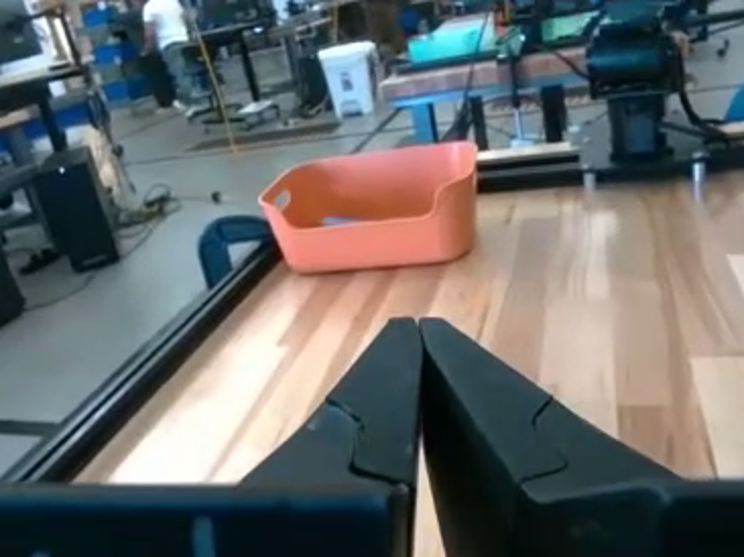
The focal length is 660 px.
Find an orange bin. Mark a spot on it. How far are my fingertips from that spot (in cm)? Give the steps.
Where the fingertips would meet: pixel (421, 350), depth ≈ 11.0 cm
Orange bin: pixel (411, 230), depth ≈ 58.2 cm
Forward = object depth − fingertip depth = 58.2 − 11.0 = 47.2 cm
Right of the fingertips ≈ 3.5 cm
Down from the fingertips ≈ -2.3 cm
Total distance = √(forward² + right² + down²) = √(47.2² + 3.5² + (-2.3)²) = 47.4 cm
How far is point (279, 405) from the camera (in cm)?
44.3
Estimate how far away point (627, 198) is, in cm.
65.3
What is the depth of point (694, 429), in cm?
34.1
